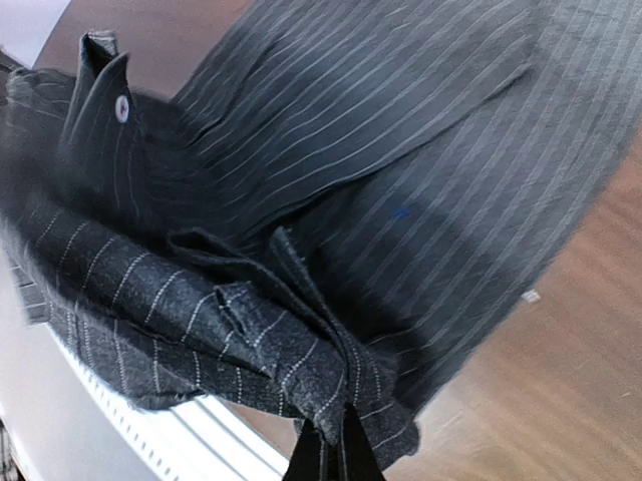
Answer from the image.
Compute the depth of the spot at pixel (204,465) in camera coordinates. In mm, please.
219 mm

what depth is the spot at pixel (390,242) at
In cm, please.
17.9 cm

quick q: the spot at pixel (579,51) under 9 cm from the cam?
no

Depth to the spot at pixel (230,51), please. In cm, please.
22.9 cm

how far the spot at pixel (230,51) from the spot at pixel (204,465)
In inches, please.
12.9 in

